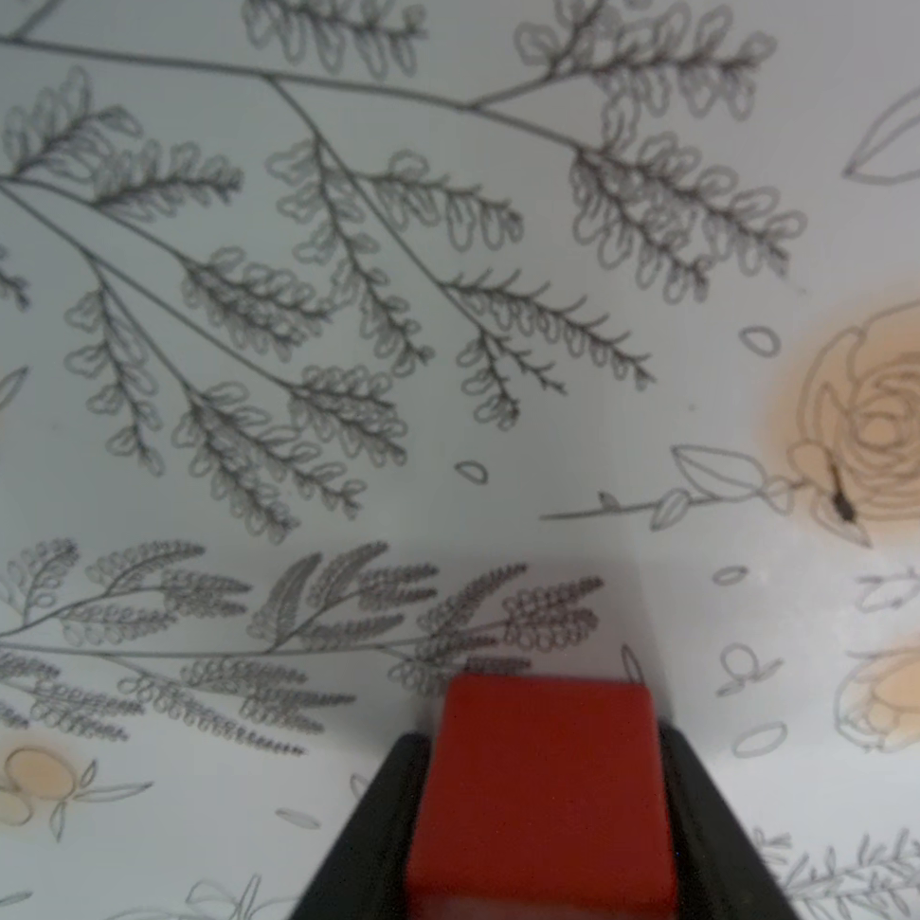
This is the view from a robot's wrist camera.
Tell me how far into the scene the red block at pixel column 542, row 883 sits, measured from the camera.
6.9 centimetres
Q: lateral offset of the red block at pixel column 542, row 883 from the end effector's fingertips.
Right by 0.1 centimetres
